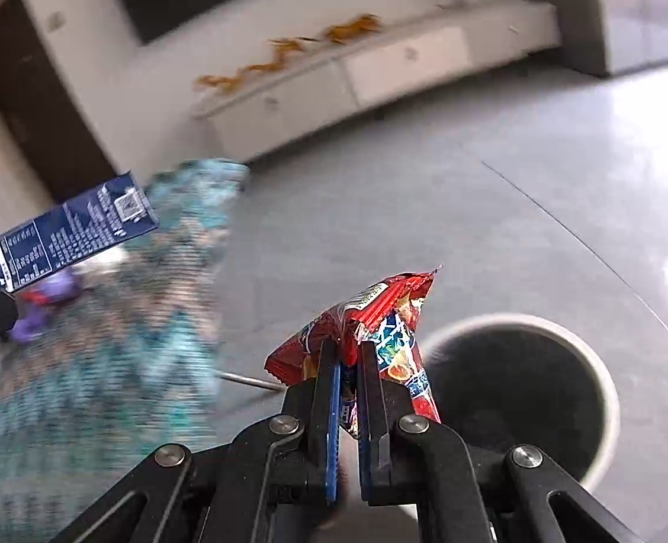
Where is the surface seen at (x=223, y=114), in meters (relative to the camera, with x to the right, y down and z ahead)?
(-0.459, -0.640, 1.358)

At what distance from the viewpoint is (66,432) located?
20.0 centimetres

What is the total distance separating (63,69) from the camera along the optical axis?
1257mm

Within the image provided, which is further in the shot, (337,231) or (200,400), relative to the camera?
(337,231)

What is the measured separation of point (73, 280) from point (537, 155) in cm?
121.2

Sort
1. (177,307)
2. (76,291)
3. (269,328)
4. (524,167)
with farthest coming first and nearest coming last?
(524,167) → (269,328) → (76,291) → (177,307)

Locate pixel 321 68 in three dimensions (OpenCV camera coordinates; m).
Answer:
(-0.058, -0.824, 1.325)

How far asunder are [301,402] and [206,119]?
59.87 inches

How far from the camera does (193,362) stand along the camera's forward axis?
239mm

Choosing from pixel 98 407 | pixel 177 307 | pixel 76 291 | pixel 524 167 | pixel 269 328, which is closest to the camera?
pixel 98 407

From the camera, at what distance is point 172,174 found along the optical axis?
0.512m

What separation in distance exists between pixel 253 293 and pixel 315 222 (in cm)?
31.0

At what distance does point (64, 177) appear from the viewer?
2.128 metres

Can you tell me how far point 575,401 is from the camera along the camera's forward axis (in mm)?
317

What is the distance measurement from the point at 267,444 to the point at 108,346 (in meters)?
0.250

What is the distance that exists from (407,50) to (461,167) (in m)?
0.661

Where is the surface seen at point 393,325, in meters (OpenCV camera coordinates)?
(0.023, 0.021, 0.139)

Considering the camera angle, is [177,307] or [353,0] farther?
[353,0]

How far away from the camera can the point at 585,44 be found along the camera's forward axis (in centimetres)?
119.6

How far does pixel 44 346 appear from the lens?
1.024 feet

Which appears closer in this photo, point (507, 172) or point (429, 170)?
point (507, 172)

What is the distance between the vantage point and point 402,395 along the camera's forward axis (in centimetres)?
9.1

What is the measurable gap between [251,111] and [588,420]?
1.487 m
